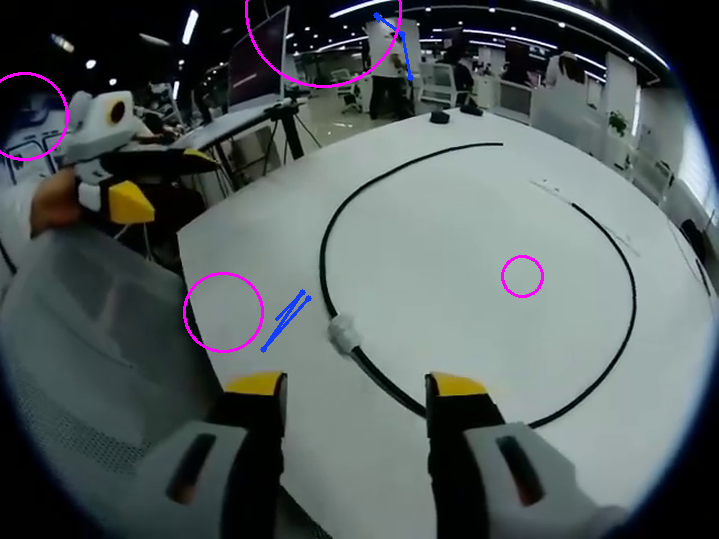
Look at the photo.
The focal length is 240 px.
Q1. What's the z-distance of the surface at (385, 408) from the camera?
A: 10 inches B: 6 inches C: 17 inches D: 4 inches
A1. B

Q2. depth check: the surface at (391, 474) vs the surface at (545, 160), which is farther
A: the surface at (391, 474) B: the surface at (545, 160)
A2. B

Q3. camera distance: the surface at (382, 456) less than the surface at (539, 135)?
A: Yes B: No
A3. A

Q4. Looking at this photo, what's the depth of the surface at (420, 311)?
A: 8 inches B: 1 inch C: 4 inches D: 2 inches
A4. A

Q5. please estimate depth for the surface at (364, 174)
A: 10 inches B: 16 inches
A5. B

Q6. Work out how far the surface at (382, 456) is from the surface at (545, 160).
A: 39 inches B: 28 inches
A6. B

